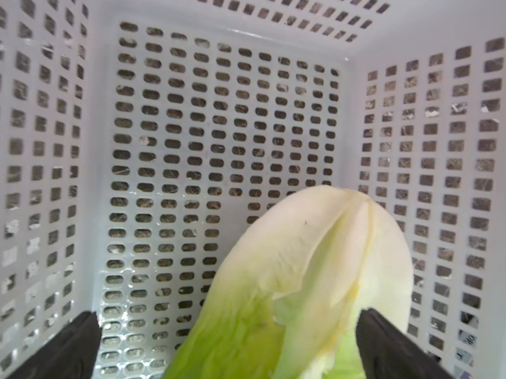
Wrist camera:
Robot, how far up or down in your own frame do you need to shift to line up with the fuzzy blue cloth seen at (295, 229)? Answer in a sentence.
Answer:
No fuzzy blue cloth in view, so I can't say.
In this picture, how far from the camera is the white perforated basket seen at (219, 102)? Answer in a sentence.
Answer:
I'd estimate 7.5 inches.
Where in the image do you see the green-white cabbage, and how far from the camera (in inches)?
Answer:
(293, 285), 5.4 inches
